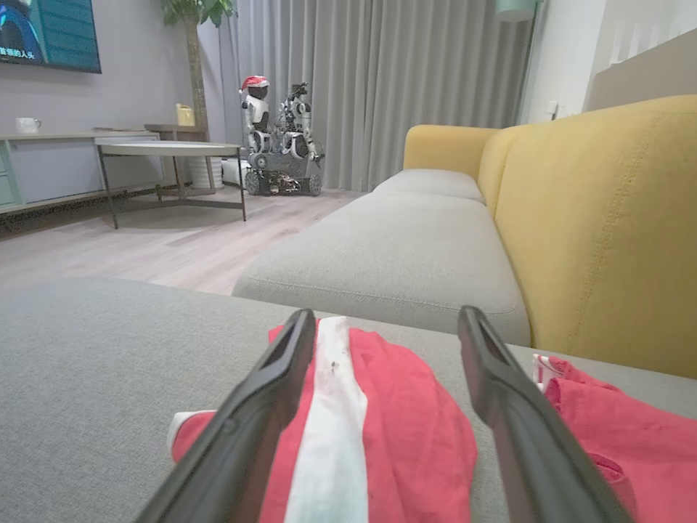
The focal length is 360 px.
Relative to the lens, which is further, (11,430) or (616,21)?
(616,21)

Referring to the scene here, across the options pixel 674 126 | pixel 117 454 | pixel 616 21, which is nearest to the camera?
pixel 117 454

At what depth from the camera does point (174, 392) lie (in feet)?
1.00

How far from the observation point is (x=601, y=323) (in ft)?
1.54

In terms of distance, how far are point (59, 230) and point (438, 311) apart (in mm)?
2334

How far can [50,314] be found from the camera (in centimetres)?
45.3

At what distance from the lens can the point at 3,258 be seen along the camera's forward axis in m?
1.69

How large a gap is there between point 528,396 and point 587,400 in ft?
0.75

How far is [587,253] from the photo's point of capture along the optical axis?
1.555ft

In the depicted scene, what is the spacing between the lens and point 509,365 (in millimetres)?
80

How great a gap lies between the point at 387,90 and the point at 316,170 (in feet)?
3.34

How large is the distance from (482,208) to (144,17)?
10.127 ft

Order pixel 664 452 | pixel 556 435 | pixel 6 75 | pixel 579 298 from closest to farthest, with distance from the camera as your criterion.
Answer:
pixel 556 435
pixel 664 452
pixel 579 298
pixel 6 75

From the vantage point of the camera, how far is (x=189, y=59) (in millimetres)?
3331

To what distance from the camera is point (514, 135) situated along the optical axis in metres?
1.52

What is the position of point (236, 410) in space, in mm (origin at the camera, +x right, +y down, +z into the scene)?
(-23, 31, 73)

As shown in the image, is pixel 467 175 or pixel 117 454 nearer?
pixel 117 454

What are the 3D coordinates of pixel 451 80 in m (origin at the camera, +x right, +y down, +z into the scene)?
(0.947, -1.647, 3.323)

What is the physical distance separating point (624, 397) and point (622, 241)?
0.906 ft

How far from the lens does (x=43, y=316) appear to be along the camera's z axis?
0.45m

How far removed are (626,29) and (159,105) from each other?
3.24m

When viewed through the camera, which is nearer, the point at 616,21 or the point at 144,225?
the point at 616,21

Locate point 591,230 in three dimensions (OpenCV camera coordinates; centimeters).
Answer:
(33.6, -4.4, 47.0)
